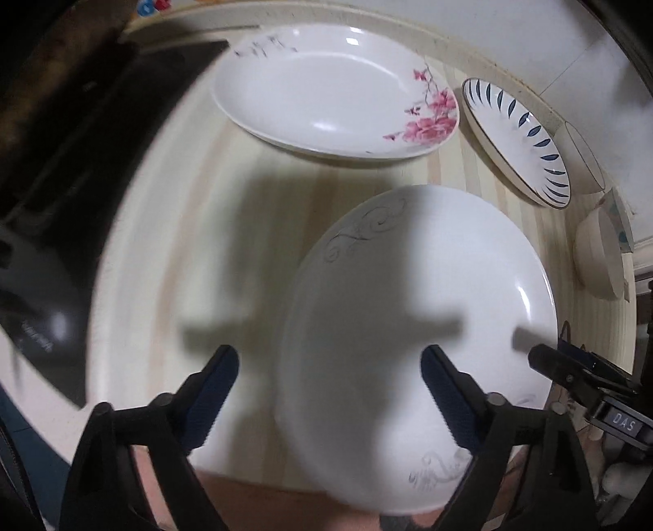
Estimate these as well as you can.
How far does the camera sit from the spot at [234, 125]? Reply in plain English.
The distance from the camera to the spot at [234, 125] is 171 mm.
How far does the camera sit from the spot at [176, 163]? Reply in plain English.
The distance from the camera to the spot at [176, 163] is 158 mm.
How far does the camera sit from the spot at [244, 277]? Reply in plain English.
The distance from the camera to the spot at [244, 277] is 149 mm.
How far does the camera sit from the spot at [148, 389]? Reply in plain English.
The distance from the camera to the spot at [148, 389] is 124 mm.
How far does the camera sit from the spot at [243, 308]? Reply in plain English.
The distance from the camera to the spot at [243, 308] is 145 mm.
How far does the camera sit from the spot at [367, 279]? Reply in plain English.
The distance from the camera to the spot at [367, 279] is 148 mm.
